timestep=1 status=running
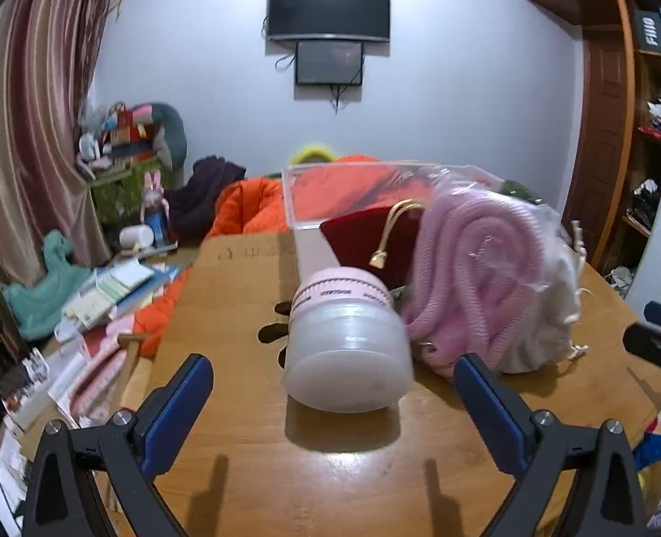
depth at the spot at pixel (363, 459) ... 12.7 centimeters
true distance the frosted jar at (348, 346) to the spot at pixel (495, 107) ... 221.3 centimeters
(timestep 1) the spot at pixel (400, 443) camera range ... 13.3 centimeters
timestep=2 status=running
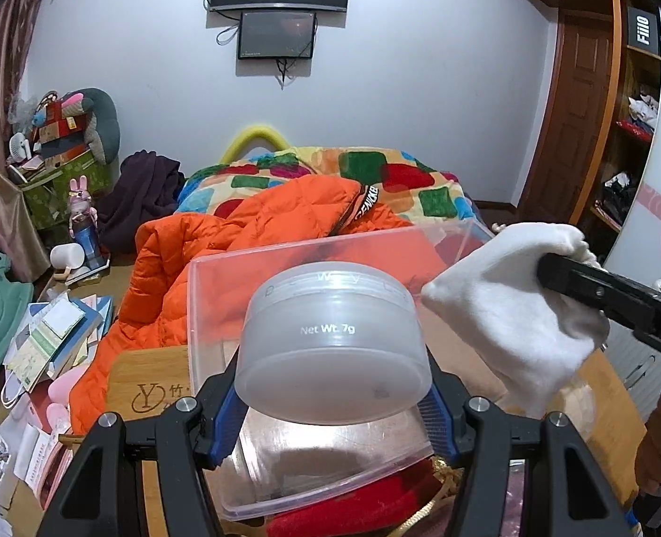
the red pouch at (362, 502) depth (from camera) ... 8.3 centimeters
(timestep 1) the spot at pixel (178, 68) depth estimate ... 134.9 centimeters
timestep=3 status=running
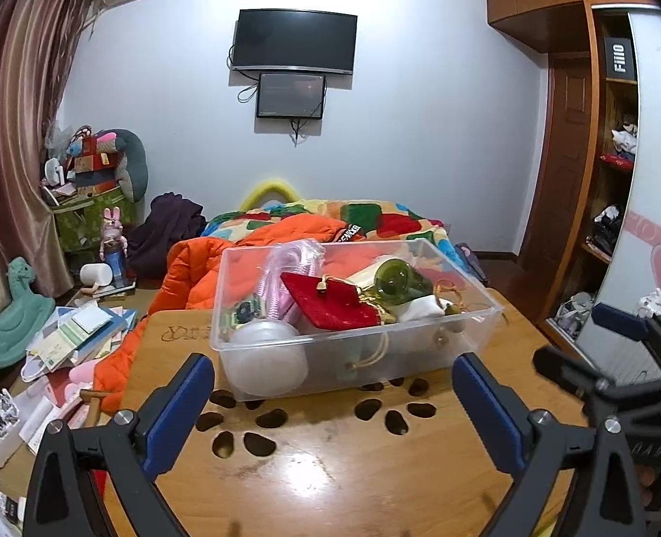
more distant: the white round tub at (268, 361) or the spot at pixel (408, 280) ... The spot at pixel (408, 280)
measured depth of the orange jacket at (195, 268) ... 49.0 centimeters
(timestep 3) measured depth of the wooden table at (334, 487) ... 16.3 centimeters
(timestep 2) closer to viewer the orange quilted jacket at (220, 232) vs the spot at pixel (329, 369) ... The spot at pixel (329, 369)
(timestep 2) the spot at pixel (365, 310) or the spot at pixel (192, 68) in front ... The spot at pixel (365, 310)
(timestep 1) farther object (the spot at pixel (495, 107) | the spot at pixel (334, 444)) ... The spot at pixel (495, 107)
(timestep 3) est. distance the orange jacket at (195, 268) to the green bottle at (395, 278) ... 38.4 centimeters
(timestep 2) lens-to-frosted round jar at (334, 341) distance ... 7.2 centimeters
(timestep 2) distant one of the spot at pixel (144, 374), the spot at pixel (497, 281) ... The spot at pixel (144, 374)
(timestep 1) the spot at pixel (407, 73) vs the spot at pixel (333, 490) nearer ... The spot at pixel (333, 490)
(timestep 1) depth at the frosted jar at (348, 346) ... 12.0 centimeters
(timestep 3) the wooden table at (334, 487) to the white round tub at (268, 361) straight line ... 10.8 centimeters
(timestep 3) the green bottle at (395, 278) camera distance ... 25.7 centimeters
